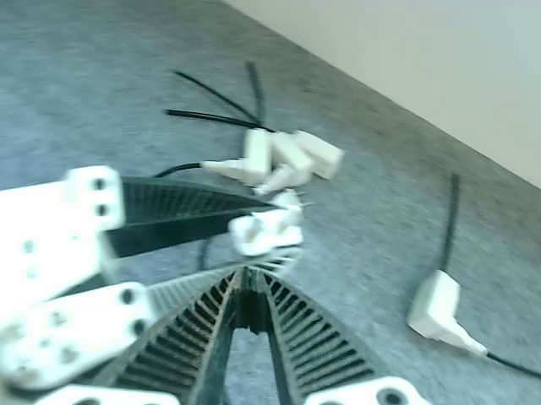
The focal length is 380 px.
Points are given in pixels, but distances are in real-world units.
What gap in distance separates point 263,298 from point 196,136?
0.28m

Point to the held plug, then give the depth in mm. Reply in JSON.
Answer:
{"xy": [266, 229], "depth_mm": 137}

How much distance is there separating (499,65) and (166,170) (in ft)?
1.14

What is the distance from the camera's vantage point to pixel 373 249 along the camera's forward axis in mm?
343

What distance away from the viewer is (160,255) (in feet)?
0.98

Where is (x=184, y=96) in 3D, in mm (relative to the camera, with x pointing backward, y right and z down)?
(-394, -98, -110)

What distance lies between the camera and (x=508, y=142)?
429 mm

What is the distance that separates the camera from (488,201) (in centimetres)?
40.7

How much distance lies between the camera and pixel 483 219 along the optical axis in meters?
0.39

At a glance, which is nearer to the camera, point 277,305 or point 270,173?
point 277,305

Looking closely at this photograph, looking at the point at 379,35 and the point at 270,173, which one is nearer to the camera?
the point at 270,173

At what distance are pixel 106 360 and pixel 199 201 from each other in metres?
0.06

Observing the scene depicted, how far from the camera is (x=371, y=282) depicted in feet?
1.07

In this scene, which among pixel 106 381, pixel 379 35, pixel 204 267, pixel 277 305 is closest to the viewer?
pixel 106 381

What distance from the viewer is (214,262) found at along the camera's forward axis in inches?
11.94

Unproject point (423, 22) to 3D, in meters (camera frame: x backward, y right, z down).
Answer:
(-0.403, 0.152, -0.191)

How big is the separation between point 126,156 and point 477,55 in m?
0.36

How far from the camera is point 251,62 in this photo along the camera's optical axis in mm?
446
